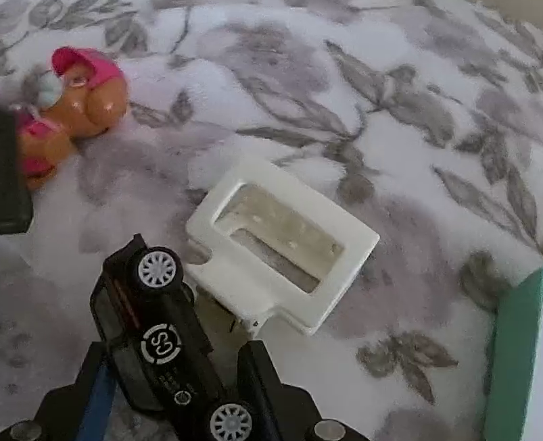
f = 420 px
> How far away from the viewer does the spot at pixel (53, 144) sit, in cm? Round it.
14
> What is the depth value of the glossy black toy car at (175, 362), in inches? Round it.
4
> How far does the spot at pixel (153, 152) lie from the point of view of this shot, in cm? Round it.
16
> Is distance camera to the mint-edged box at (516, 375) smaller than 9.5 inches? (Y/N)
Y
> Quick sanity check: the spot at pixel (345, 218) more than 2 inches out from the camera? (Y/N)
Y
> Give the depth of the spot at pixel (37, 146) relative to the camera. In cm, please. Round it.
14
